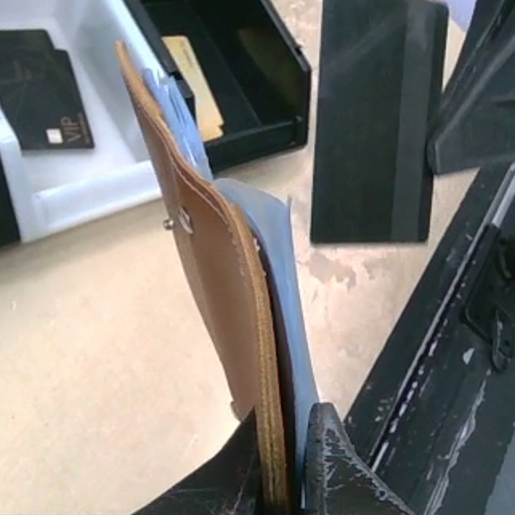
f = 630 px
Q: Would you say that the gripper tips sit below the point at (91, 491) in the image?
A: no
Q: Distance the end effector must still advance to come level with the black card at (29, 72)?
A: approx. 0.348 meters
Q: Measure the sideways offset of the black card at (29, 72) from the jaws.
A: 0.207 meters left
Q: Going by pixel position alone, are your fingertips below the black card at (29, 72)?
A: yes
